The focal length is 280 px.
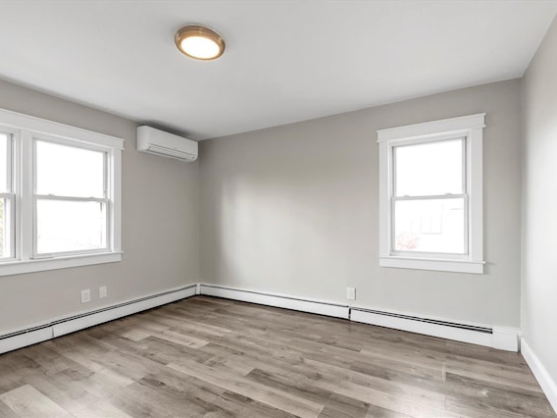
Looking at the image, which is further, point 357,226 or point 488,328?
point 357,226

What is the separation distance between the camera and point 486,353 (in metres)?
2.44

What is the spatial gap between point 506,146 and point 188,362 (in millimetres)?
3461

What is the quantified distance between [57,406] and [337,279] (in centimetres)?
270

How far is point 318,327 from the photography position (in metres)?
3.17

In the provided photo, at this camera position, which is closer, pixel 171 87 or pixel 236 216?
pixel 171 87

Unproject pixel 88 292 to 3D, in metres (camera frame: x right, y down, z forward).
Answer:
(-2.16, 0.96, 3.36)

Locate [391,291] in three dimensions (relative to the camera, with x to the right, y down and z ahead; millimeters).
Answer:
(1271, 925, 3118)

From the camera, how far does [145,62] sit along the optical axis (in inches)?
94.6

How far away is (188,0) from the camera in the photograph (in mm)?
1714

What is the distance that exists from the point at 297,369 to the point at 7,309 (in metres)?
2.72

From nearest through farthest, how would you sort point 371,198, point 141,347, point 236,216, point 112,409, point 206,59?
point 112,409, point 206,59, point 141,347, point 371,198, point 236,216

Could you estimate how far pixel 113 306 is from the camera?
3.55m

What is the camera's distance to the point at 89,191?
3.52 metres

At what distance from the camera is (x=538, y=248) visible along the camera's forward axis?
81.4 inches

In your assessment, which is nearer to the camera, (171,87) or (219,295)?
(171,87)

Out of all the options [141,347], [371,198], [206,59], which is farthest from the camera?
[371,198]

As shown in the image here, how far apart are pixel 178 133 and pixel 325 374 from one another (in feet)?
12.4

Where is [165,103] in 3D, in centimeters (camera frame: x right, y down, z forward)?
(-127, -119, 327)

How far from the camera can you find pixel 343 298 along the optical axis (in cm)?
343

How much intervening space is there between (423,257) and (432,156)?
1100 mm

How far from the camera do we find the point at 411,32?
1950 millimetres

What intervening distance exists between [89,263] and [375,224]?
331cm
